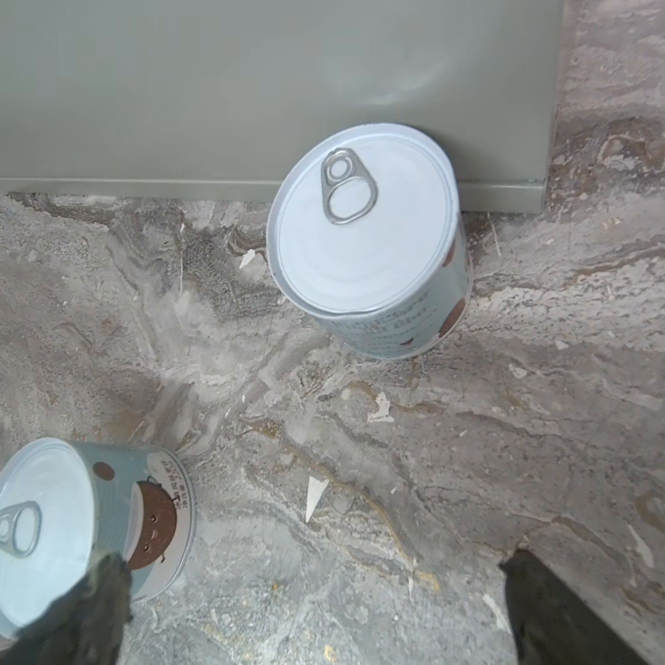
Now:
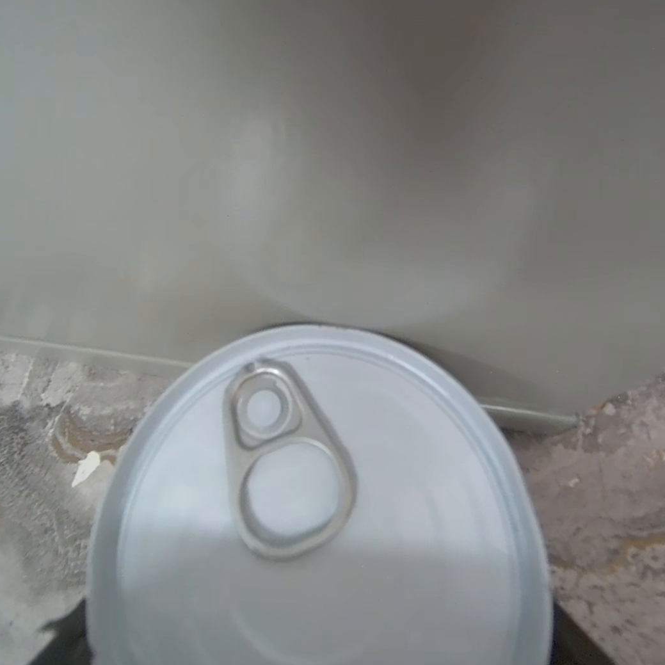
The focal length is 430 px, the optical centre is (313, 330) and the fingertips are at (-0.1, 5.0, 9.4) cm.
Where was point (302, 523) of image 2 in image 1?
[354, 210]
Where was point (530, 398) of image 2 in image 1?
[502, 172]
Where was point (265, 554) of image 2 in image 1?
[337, 223]
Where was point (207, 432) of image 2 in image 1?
[313, 184]
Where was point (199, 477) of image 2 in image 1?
[309, 202]
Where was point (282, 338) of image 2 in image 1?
[347, 137]
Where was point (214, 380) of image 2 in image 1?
[316, 162]
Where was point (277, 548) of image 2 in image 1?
[343, 221]
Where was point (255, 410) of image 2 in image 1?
[335, 170]
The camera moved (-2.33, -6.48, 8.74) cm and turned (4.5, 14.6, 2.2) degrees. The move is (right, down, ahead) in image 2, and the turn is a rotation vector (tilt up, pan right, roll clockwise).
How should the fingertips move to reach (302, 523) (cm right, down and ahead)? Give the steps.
Same point in image 1: (354, 210)
Lens distortion: small, but non-square pixels can throw off triangulation
Estimated depth ≈ 7.7 cm
Right of the camera ≈ -0.2 cm
Down from the camera ≈ 3.3 cm
Offset = (right, down, depth) − fingertips = (-0.2, 3.3, 7.7) − (-0.1, 5.0, 9.4) = (-0.1, -1.7, -1.7) cm
Between the fingers? no
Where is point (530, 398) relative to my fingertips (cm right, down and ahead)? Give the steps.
Same point in image 1: (502, 172)
Lens distortion: small, but non-square pixels can throw off triangulation
Estimated depth ≈ 10.1 cm
Right of the camera = (x − centre x) × depth / focal length = (530 − 313) × 10.1 / 430 = 5.1 cm
Down from the camera = (y − centre y) × depth / focal length = (398 − 330) × 10.1 / 430 = 1.6 cm
Offset = (right, down, depth) − fingertips = (5.1, 1.6, 10.1) − (-0.1, 5.0, 9.4) = (5.2, -3.4, 0.7) cm
Between the fingers? no
